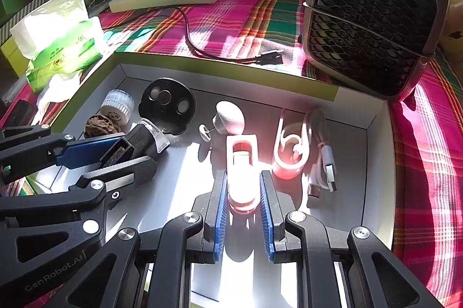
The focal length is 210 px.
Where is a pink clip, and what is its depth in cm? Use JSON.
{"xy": [243, 174], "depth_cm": 11.0}
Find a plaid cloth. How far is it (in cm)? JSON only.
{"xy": [266, 18], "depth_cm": 26.7}
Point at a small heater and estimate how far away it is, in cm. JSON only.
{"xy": [376, 4], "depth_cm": 10.8}
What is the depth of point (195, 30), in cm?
25.1
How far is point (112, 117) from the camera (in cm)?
14.6
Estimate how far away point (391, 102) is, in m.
0.15
